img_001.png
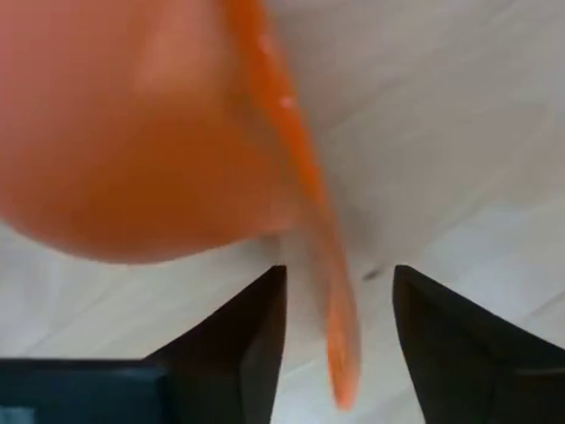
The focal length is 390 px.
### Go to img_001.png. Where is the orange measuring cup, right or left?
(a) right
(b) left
(b)

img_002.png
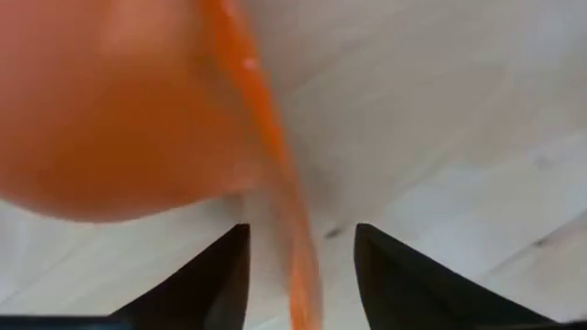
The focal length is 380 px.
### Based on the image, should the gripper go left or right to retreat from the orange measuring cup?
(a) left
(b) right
(b)

